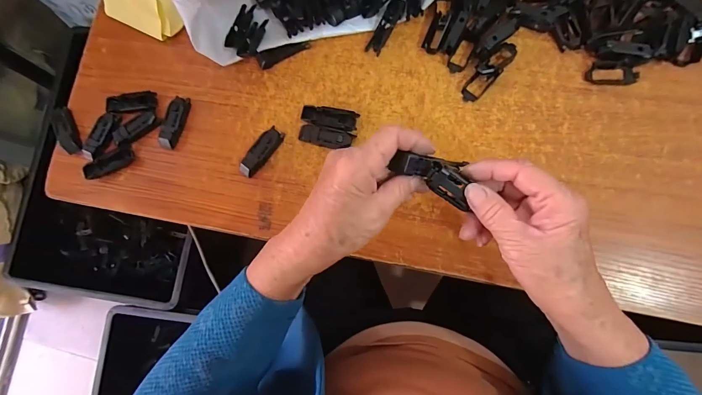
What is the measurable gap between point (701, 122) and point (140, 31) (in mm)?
665

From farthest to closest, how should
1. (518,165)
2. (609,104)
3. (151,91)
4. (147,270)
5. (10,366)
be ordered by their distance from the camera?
(10,366)
(147,270)
(151,91)
(609,104)
(518,165)

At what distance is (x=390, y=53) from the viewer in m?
0.402

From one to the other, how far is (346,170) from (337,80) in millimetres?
211

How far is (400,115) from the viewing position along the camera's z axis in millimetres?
392

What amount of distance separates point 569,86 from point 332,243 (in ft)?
1.077

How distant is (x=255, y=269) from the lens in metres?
0.261

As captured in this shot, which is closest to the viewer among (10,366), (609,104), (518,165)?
(518,165)

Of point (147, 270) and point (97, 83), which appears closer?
point (97, 83)

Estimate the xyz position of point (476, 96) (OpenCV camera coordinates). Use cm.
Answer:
(14.3, -11.4, 37.7)

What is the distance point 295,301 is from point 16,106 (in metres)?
1.264

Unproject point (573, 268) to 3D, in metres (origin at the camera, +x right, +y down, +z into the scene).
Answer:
(0.148, 0.047, 0.221)

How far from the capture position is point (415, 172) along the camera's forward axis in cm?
26.6

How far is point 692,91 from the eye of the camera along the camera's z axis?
1.145 ft

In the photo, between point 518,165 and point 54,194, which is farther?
point 54,194

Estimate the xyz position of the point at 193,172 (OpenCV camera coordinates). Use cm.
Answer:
(-19.5, -3.2, 41.2)

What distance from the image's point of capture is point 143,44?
1.442 feet

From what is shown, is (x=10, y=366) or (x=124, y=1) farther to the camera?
(x=10, y=366)

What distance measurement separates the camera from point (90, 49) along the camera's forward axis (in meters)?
0.447

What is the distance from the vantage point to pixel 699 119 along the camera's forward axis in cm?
34.4

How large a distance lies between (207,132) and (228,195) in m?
0.086

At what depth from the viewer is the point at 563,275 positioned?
0.220 m

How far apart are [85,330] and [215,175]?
109.9 centimetres
